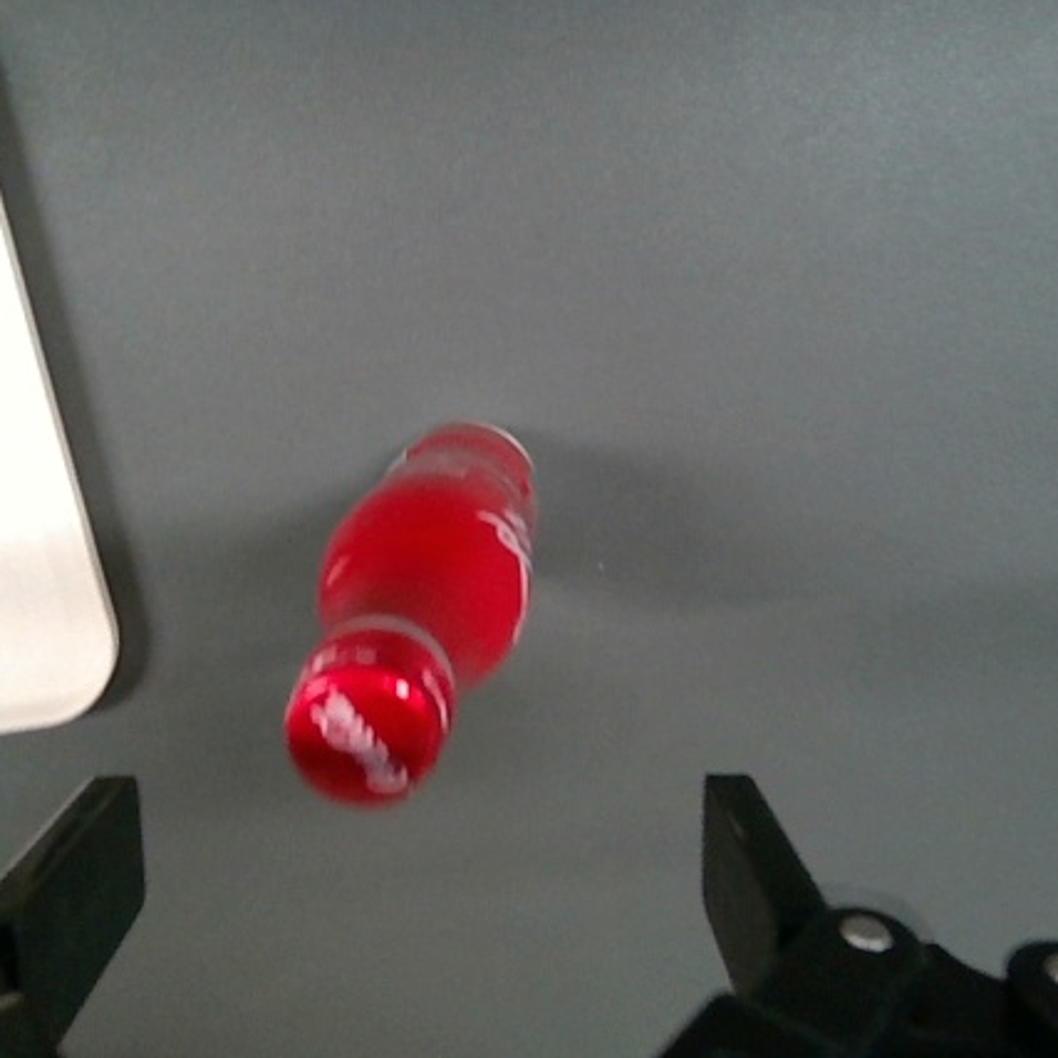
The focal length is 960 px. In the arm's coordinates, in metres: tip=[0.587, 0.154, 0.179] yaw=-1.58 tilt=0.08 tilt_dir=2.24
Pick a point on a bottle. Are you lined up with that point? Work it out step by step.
Bottle: pixel (424, 588)
Spot straight below the gripper: (417, 773)
Error right in the picture ≈ -0.002 m
Error up in the picture ≈ 0.021 m
Picture right, in the arm's axes = (cos(yaw), sin(yaw)) = (cos(-1.58), sin(-1.58)) = (-0.009, -1.000)
Picture up, in the arm's axes = (-sin(yaw), cos(yaw)) = (1.000, -0.009)
Move = error right · picture right + error up · picture up = -0.002 · (-0.009, -1.000) + 0.021 · (1.000, -0.009) = (0.021, 0.002) m
Goal = tip + move = (0.587, 0.154) + (0.021, 0.002) = (0.608, 0.156) m
Distance to move = √(0.021² + 0.002²) = 0.021 m
Lined up (within 0.02 m)? 0.021 ≥ 0.02, so no
